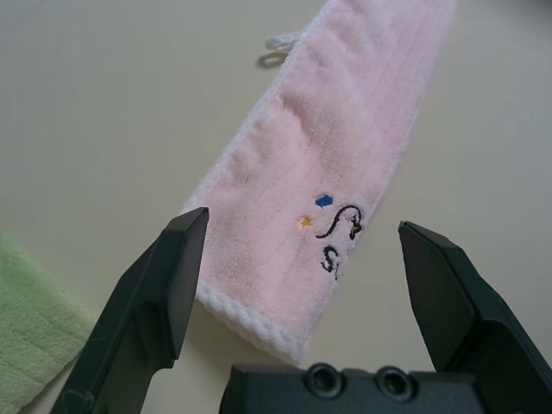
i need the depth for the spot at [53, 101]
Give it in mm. About 245 mm from the camera.
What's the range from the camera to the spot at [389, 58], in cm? The spot at [389, 58] sits about 27 cm away.
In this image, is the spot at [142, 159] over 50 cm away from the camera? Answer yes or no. No
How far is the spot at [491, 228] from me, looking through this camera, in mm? Around 226 mm.
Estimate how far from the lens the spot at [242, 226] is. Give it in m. Roughly 0.20 m from the viewpoint.
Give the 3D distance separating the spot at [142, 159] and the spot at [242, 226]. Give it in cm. I'd say 9 cm.
